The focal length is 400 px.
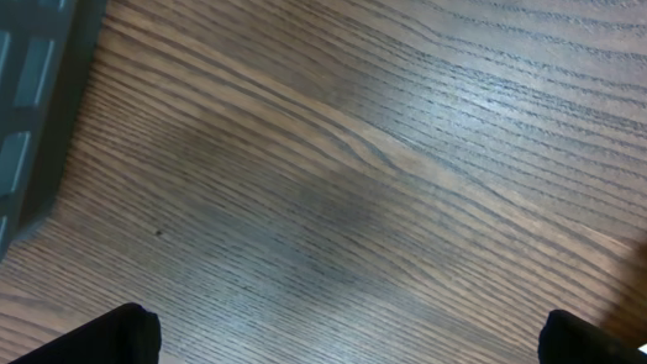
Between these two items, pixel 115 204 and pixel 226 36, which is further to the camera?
pixel 115 204

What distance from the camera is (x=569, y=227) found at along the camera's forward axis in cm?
19.5

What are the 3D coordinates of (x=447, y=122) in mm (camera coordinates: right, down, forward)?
(60, -29, 190)

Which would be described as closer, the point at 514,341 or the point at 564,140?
the point at 564,140

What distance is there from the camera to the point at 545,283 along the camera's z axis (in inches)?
7.93

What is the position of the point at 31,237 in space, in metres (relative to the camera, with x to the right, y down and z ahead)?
(-0.156, 0.030, 0.221)

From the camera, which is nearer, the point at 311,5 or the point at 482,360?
the point at 311,5

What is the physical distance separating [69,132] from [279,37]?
115 millimetres

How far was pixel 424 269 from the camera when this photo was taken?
0.674 ft

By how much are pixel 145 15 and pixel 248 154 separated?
0.265 ft

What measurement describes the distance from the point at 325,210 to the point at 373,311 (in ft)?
0.201

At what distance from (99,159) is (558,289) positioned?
0.246m

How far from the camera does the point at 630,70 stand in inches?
7.04

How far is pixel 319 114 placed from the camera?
19.5cm

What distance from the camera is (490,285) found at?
0.204 m

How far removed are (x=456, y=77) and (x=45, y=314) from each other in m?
0.254

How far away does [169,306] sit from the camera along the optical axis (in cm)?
22.2

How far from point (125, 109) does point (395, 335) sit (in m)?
0.181

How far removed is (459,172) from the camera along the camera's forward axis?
0.194 m

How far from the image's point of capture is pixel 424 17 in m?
0.183

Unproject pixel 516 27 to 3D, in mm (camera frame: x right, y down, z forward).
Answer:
(89, -71, 180)
